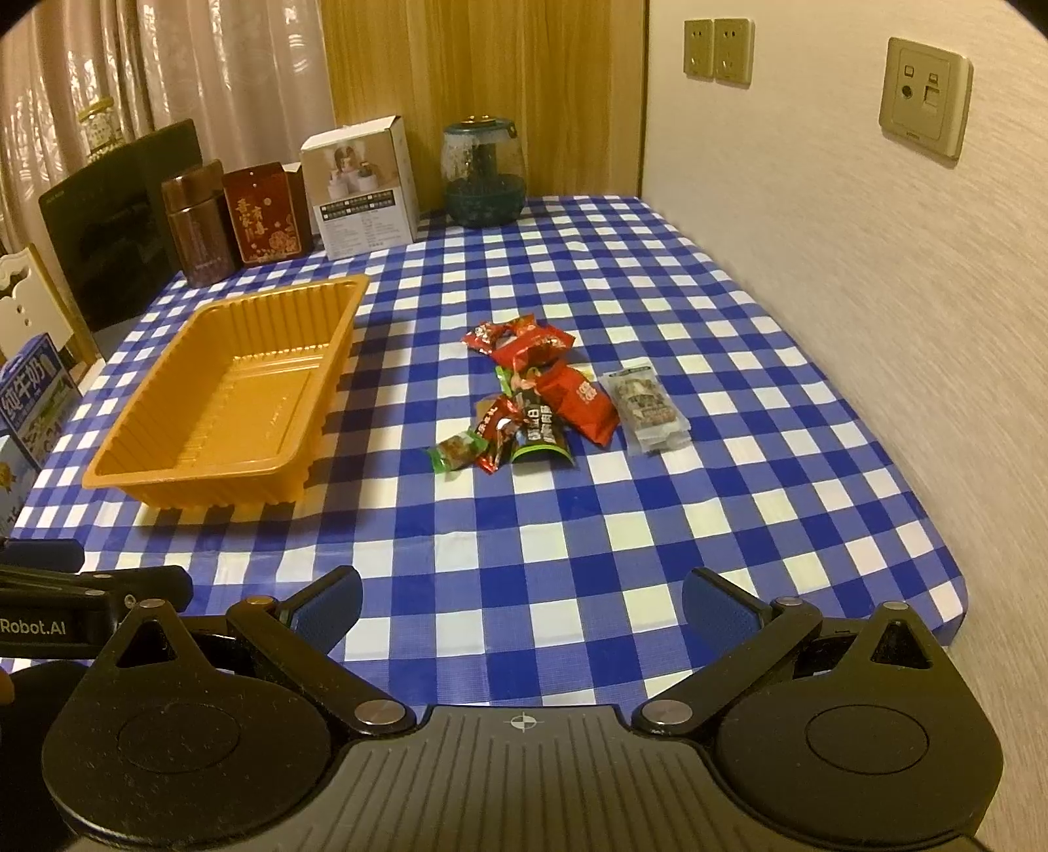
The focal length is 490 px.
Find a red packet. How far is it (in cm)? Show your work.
Position in the image: (562, 386)
Edges: (543, 373), (614, 430)
Span in the image = sqrt((614 - 543)^2 + (430 - 373)^2) = 91 px
Physical span ≈ 7.0 cm
Depth = focal length * physical span / span in the image = 490 * 7.0 / 91 = 37.7 cm
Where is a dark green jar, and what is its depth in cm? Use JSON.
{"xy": [482, 161], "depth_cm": 61.3}
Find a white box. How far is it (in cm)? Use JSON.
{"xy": [358, 175], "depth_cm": 57.4}
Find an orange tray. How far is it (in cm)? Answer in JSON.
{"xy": [223, 421], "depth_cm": 41.4}
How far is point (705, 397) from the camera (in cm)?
40.0
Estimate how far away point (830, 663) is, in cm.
7.3
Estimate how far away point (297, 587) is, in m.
0.289
